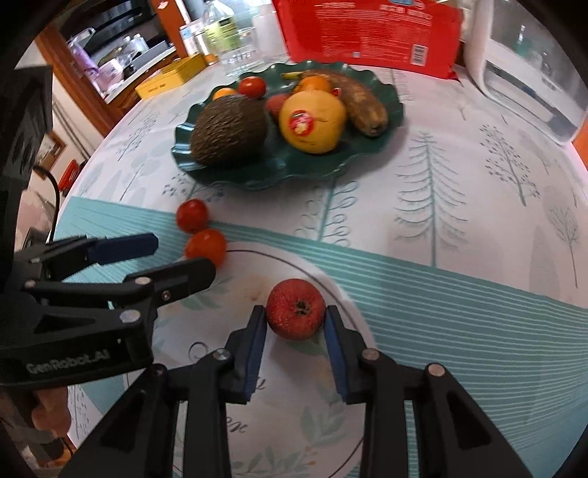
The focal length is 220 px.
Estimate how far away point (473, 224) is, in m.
0.134
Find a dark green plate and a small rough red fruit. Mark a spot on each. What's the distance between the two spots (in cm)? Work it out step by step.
Dark green plate: pixel (389, 107), depth ≈ 16.7 cm
Small rough red fruit: pixel (296, 309), depth ≈ 10.7 cm
Difference in the image plane ≈ 18.9 cm
Depth difference = 16.7 − 10.7 = 6.0 cm
Distance = √(difference in the image plane² + depth difference²) = √(18.9² + 6.0²) = 19.8 cm
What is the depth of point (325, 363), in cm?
12.0
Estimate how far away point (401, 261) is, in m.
0.136
